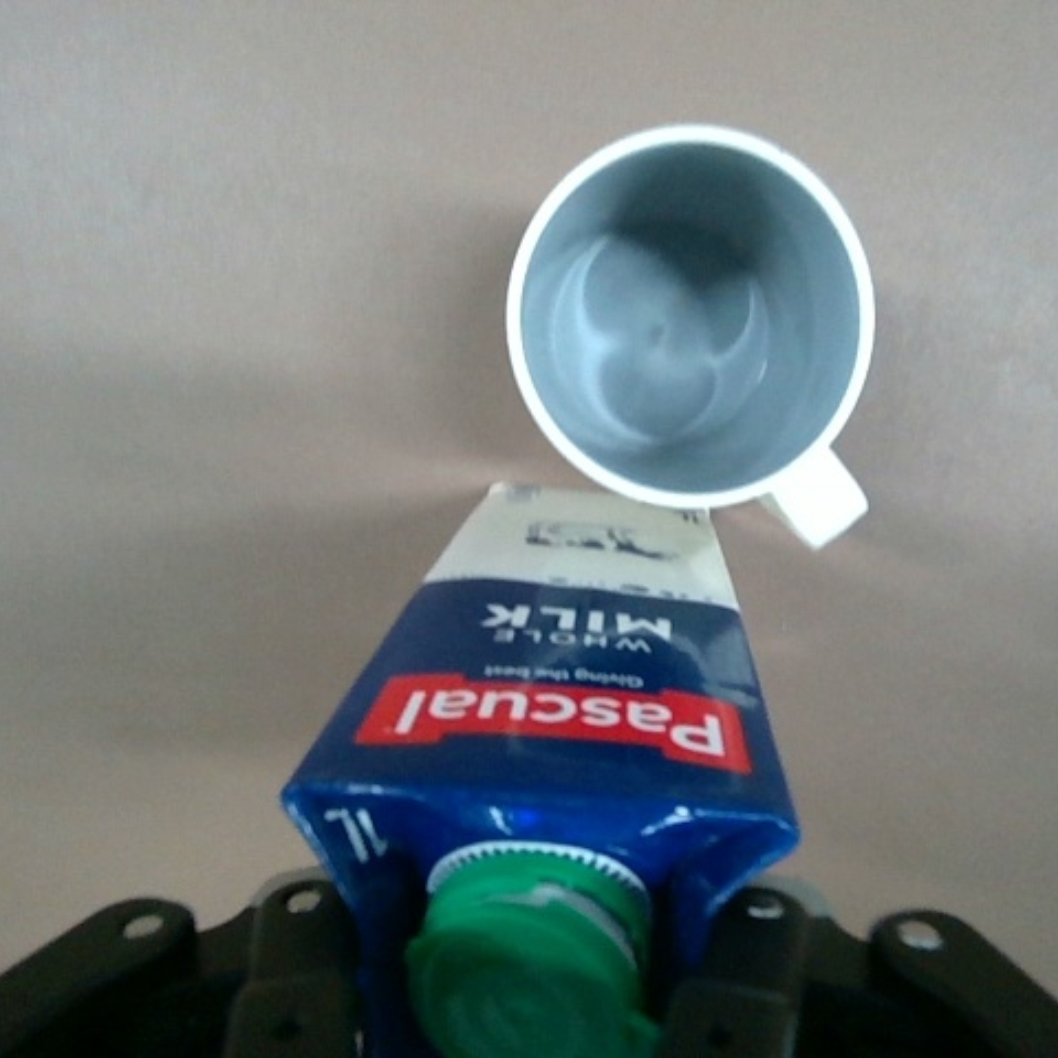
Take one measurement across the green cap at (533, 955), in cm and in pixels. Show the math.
Actual size ~ 2.9 cm
Endpoints: (406, 955), (635, 955)
Apparent size = 635 - 406 = 229 px
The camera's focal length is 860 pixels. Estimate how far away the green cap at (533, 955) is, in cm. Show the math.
Depth = focal length * actual size / apparent size = 860 * 2.9 / 229 = 10.9 cm
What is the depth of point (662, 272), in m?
0.276
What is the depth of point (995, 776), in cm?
31.5
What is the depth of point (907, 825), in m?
0.319
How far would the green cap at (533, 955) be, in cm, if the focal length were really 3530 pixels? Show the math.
Depth = focal length * actual size / apparent size = 3530 * 2.9 / 229 = 44.7 cm
